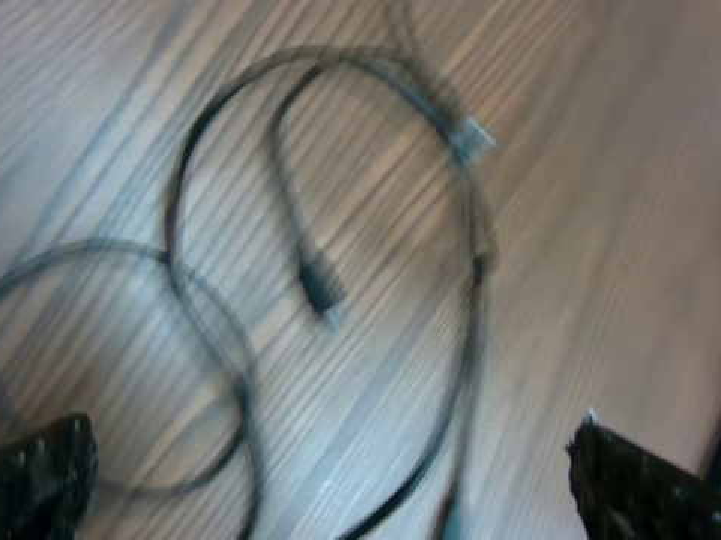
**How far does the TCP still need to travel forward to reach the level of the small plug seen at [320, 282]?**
~152 mm

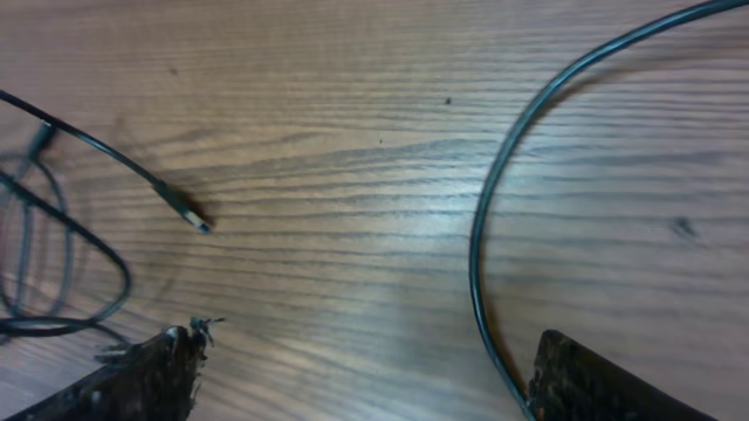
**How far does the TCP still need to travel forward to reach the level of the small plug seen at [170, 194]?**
~147 mm

